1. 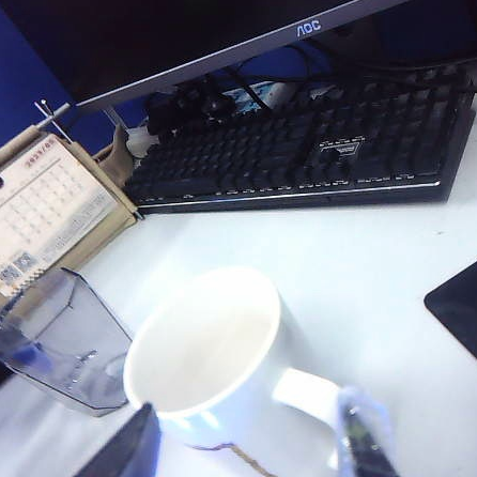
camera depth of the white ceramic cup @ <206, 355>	27.0 centimetres
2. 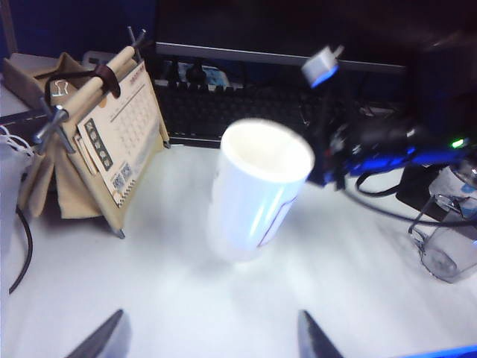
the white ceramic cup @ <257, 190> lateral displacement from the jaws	right: 1.8 centimetres
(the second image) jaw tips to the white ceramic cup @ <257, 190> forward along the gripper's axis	16.6 centimetres
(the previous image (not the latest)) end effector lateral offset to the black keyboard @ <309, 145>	right: 1.8 centimetres
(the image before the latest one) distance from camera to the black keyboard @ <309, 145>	48.6 centimetres
